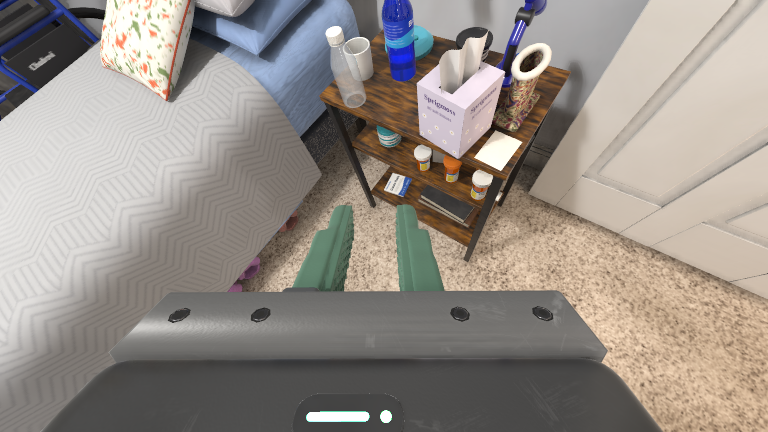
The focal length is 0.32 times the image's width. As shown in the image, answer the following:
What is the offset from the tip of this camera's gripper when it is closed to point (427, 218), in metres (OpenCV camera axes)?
(0.181, 0.008, 0.938)

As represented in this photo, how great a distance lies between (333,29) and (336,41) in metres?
0.025

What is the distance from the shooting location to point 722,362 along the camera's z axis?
2.835ft

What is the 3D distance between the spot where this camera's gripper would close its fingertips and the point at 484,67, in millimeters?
456

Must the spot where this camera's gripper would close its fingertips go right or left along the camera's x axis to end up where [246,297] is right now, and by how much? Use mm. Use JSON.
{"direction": "left", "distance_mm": 32}

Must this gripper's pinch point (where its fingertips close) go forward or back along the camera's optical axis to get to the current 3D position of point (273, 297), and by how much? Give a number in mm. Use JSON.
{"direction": "back", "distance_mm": 89}

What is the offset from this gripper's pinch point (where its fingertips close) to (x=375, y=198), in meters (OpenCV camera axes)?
(-0.036, -0.087, 1.155)

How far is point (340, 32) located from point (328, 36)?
25mm

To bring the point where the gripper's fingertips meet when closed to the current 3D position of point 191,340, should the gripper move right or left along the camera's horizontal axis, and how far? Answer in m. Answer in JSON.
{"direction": "left", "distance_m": 0.039}

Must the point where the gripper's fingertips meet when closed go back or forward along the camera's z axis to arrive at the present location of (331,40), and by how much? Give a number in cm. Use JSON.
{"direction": "forward", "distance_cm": 37.9}

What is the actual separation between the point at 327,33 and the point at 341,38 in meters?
0.029

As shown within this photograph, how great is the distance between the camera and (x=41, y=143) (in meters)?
0.858

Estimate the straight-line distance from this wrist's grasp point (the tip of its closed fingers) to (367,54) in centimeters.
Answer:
64.0

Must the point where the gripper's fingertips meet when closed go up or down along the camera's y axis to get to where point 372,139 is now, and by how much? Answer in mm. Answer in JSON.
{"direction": "up", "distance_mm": 255}

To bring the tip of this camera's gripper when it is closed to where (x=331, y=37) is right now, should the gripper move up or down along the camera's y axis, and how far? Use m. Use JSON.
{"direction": "up", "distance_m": 0.353}

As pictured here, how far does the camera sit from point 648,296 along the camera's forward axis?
38.22 inches

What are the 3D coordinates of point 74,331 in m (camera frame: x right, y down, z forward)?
(-0.780, 0.291, 0.689)

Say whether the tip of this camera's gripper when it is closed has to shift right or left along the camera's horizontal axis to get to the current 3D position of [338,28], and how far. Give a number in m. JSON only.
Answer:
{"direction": "left", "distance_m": 0.085}

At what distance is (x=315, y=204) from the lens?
1359 mm

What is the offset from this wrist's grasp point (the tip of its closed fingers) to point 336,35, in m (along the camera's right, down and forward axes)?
(-0.088, -0.355, 0.371)
